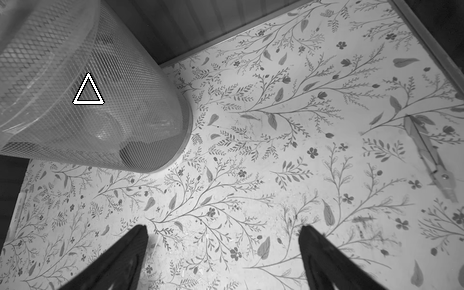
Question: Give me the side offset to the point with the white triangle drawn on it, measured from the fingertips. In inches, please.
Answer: 6.0 in left to line up with the point with the white triangle drawn on it.

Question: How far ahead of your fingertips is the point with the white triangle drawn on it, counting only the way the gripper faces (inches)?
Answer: The point with the white triangle drawn on it is 4.8 in ahead.

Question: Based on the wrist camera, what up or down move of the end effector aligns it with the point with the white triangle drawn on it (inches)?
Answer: Should be 2.3 in up.

